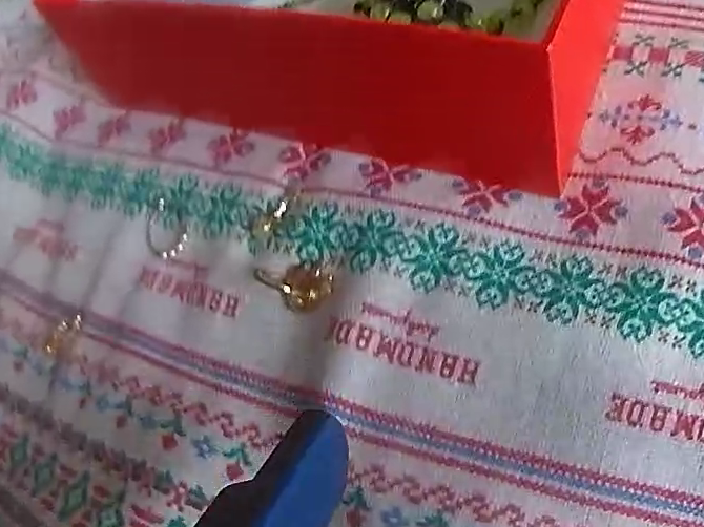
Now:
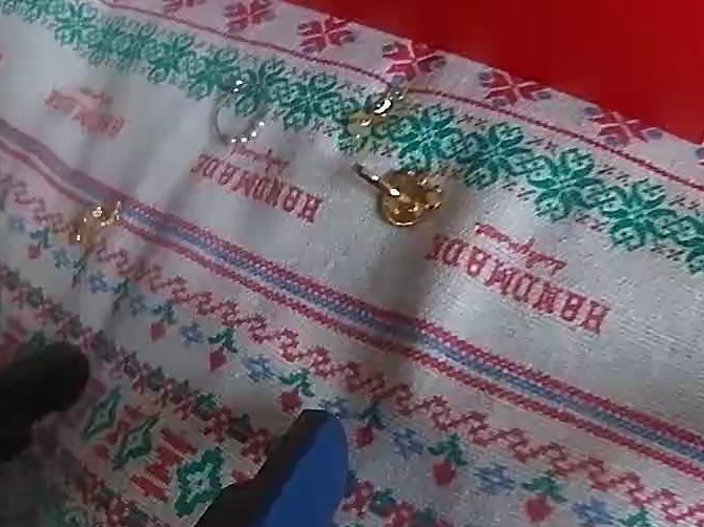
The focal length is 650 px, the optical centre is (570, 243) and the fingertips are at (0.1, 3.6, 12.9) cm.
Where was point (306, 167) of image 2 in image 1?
[224, 271]
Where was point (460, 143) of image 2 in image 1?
[344, 233]
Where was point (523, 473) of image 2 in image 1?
[417, 513]
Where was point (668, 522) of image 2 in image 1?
out of view
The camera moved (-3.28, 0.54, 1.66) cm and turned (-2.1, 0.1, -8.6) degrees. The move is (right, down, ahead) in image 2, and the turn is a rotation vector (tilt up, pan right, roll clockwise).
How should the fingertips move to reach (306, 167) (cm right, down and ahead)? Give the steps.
In image 1: (224, 271)
Lens distortion: too large to triangulate
Depth ≈ 14.5 cm
Right of the camera ≈ -6.3 cm
Down from the camera ≈ -1.8 cm
From the fingertips = (right, down, depth) - fingertips = (-6.3, -1.8, 14.5) - (0.1, 3.6, 12.9) = (-6.4, -5.4, 1.6) cm
Would closing now pinch that exact spot? no
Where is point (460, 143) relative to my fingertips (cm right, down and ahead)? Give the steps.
In image 1: (344, 233)
Lens distortion: small
With the camera's turn undone = (344, 233) rotated by (2.1, -0.1, 8.6) degrees = (348, 175)
Disparity in x = 348 - 460 = -112 px
Pixels from centre = 348 - 570 = -222 px
Depth = (focal length × move right - pixels from centre × move ahead) / disparity = (650 × (-3.28) - (-222) × 1.66) / (-112) = (-2132 - (-368.52)) / (-112) = -1763.48 / (-112) = 15.7 cm
Right of the camera = (x - centre x) × depth / focal length = (460 - 570) × 15.7 / 650 = -2.7 cm
Down from the camera = (y - centre y) × depth / focal length = (143 - 243) × 15.7 / 650 = -2.4 cm
From the fingertips = (right, down, depth) - fingertips = (-2.7, -2.4, 15.7) - (0.1, 3.6, 12.9) = (-2.8, -6.0, 2.8) cm
Would closing now pinch that exact spot? no
